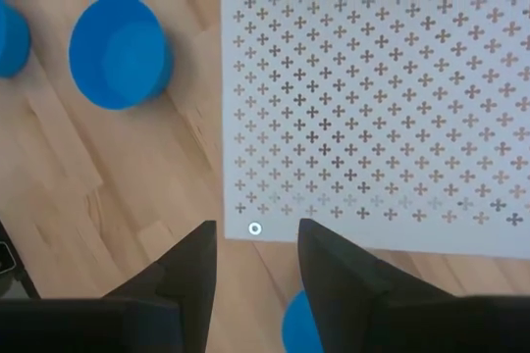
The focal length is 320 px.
Checking alignment with the blue bowl located at (x=120, y=52): does the arm go left or right?
left
Along the line the hand is pointing, how far ahead of the fingertips does the blue bowl located at (x=120, y=52) lie? (in inches) Leave out the unit.
12.3
Per the end effector's camera, does it need to go up or down to point at the blue bowl located at (x=120, y=52)?
up
